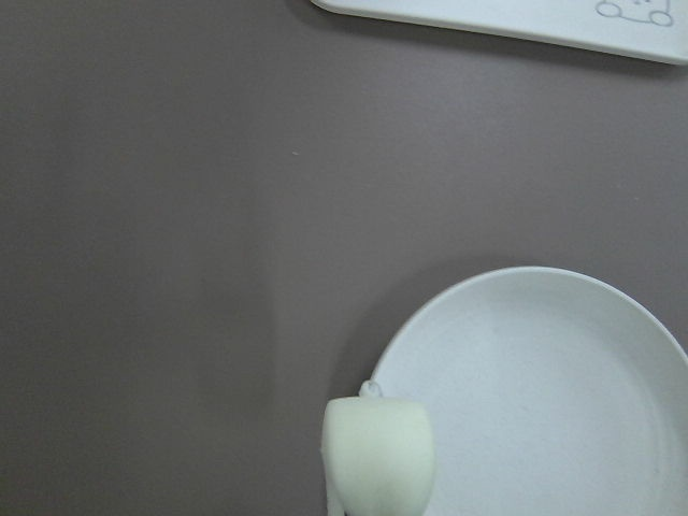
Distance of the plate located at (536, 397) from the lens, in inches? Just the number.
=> 11.2
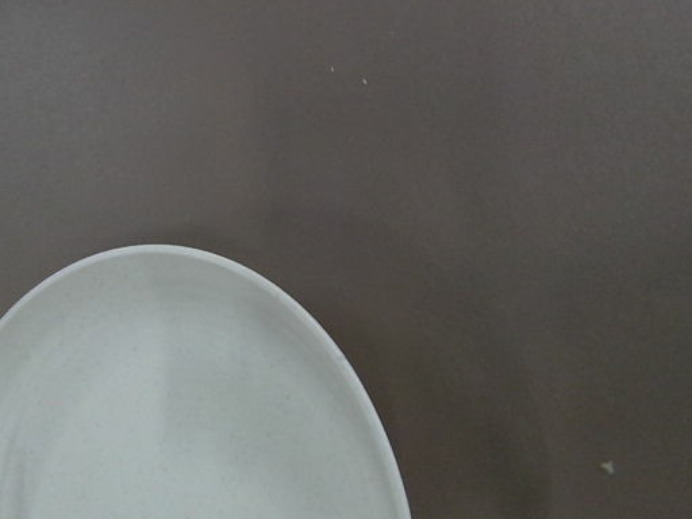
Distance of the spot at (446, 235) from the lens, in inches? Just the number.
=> 8.2
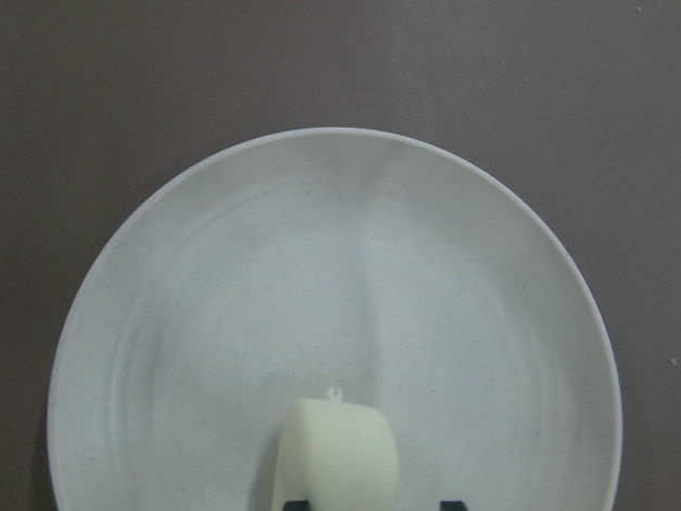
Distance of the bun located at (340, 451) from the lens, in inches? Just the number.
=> 6.7
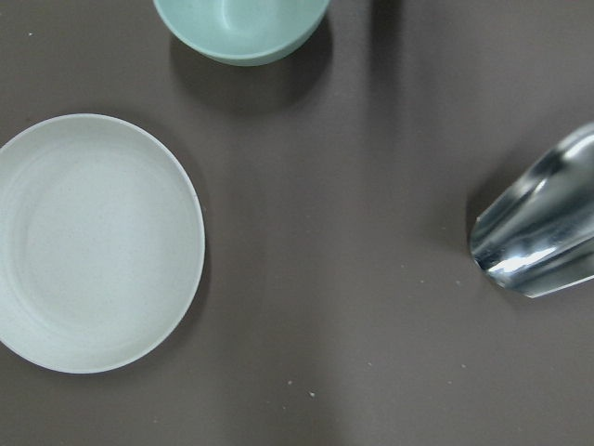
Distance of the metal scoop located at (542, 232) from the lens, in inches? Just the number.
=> 12.0
